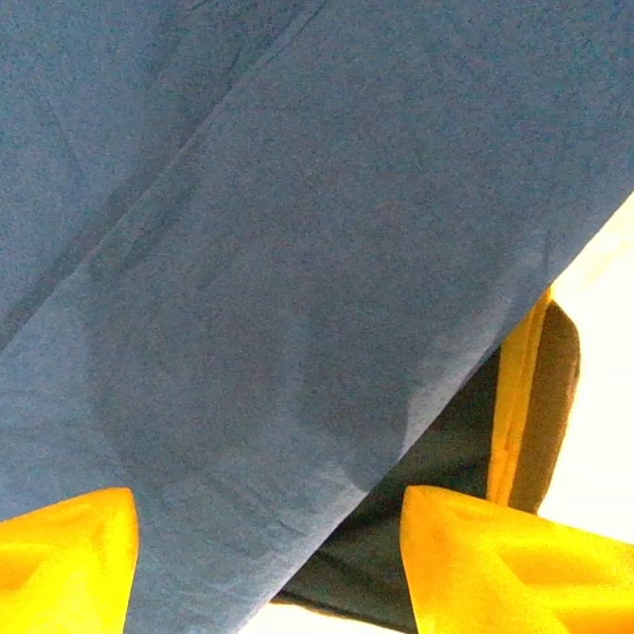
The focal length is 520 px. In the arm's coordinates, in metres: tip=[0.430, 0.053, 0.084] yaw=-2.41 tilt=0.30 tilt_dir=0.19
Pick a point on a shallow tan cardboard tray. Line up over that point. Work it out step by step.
Shallow tan cardboard tray: at (525, 398)
Where the gripper would land: (282, 478)
Error right in the image ≈ 0.042 m
Error up in the image ≈ 0.021 m
Image right, in the arm's axes = (cos(yaw), sin(yaw)) = (cos(-2.41), sin(-2.41)) = (-0.744, -0.668)
Image up, in the arm's axes = (-sin(yaw), cos(yaw)) = (0.668, -0.744)
Move = error right × image right + error up × image up = 0.042 × (-0.744, -0.668) + 0.021 × (0.668, -0.744) = (-0.017, -0.044) m
Goal = tip + move = (0.430, 0.053) + (-0.017, -0.044) = (0.413, 0.009) m
Distance to move = √((-0.017)² + (-0.044)²) = 0.047 m
Lined up before the move (within 0.02 m)? 0.047 ≥ 0.02, so no
